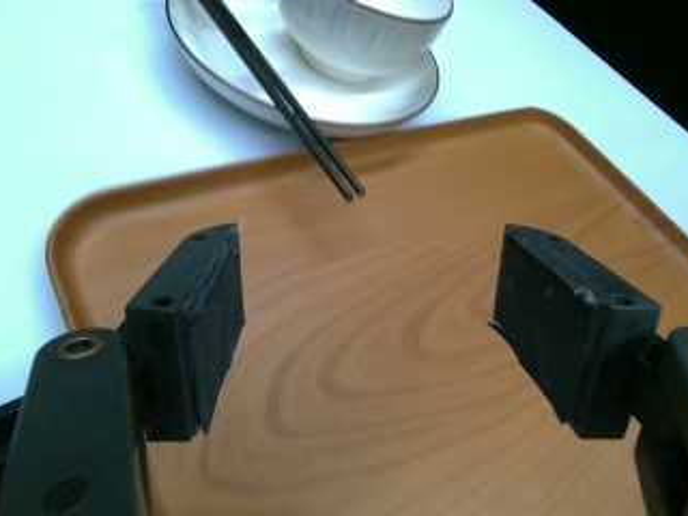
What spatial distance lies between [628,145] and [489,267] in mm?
260

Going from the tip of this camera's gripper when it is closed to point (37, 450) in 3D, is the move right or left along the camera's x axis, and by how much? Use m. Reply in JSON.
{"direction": "left", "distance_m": 0.044}

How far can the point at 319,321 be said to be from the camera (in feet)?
0.701

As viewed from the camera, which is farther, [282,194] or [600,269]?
[282,194]

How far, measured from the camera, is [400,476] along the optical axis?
0.186 metres

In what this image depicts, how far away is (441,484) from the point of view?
189mm

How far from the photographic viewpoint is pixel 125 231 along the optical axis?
0.208 m

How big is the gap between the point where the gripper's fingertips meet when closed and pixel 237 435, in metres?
0.103

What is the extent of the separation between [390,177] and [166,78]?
14.8cm

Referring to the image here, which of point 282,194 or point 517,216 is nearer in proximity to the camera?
point 282,194

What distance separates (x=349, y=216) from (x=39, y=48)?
0.654ft

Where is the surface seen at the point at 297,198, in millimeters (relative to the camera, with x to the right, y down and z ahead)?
(-25, -32, 252)

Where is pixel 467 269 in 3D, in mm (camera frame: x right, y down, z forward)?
(69, 7, 263)

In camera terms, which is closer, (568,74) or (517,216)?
(517,216)

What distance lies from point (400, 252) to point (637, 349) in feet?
0.593

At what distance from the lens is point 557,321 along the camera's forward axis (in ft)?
0.274

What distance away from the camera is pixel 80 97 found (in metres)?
0.249

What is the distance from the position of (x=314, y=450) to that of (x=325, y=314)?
6.0cm

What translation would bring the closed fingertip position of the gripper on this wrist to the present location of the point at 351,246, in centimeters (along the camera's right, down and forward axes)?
(-0.6, -0.8, 13.3)

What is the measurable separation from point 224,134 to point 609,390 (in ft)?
0.787

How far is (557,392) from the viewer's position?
0.084 meters

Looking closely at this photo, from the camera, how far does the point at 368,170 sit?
283 millimetres

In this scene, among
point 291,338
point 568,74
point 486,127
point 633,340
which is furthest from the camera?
point 568,74

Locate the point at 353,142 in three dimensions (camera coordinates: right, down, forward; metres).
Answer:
(0.006, -0.068, 0.278)

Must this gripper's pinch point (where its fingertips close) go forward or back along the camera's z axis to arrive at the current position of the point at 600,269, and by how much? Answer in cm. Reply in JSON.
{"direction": "back", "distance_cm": 2.7}

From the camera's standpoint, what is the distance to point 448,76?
1.273 ft

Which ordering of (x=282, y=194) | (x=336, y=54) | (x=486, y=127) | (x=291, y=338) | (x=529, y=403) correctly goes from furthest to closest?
(x=486, y=127), (x=336, y=54), (x=282, y=194), (x=529, y=403), (x=291, y=338)
